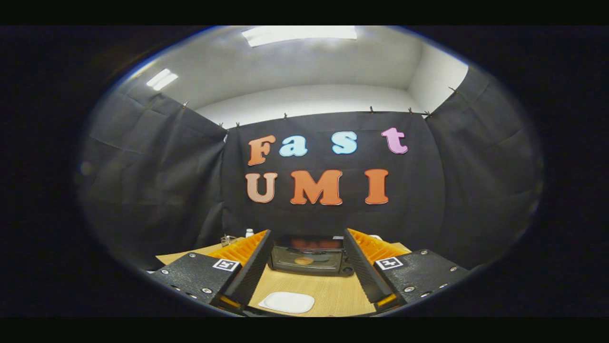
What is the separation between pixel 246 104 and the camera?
2220 mm

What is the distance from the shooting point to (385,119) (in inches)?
41.46

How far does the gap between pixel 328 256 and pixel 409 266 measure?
1.733 ft

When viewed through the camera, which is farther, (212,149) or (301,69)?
(301,69)

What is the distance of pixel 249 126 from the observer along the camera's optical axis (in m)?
1.309

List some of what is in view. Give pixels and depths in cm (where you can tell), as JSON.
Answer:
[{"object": "wooden table", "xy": [333, 293], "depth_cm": 38.1}, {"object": "black toaster oven", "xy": [309, 259]}, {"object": "small white bottle", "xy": [249, 232]}, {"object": "white plate", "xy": [287, 302]}, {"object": "small clear container", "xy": [228, 239]}]

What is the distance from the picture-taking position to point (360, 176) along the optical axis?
3.239 ft

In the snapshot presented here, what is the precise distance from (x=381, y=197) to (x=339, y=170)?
352mm

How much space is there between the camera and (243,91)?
2182mm

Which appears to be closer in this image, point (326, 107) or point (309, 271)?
point (309, 271)

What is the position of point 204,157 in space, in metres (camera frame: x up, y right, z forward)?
(0.187, -0.851, 1.063)

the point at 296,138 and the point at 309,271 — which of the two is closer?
the point at 309,271

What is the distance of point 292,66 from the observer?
1735mm

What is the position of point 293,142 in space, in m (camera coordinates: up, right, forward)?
(0.306, -0.113, 1.151)

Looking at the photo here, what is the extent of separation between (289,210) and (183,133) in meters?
1.055

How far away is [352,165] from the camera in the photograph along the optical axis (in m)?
1.016

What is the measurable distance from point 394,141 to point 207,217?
1.596 meters

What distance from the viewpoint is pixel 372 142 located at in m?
1.027
